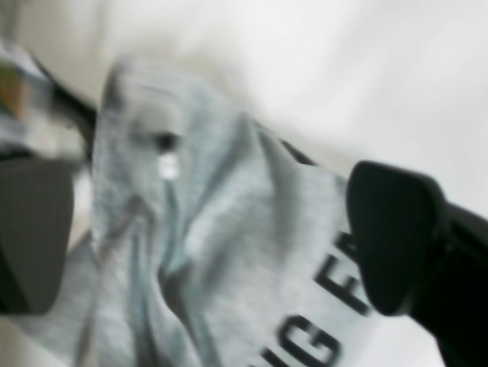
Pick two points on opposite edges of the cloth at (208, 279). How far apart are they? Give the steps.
Physical size: about 19.6 cm
Edges: (91, 235), (365, 339)
Size in pixels = sqrt((365 - 91)^2 + (339 - 235)^2) = 293 px
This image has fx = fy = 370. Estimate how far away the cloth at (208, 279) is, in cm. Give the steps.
Depth = focal length * physical size / size in pixels = 370 * 19.6 / 293 = 24.8 cm
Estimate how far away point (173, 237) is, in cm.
25.4
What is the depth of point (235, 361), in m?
0.244
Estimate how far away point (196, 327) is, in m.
0.248
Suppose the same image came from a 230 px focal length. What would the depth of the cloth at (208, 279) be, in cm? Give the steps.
Depth = focal length * physical size / size in pixels = 230 * 19.6 / 293 = 15.4 cm
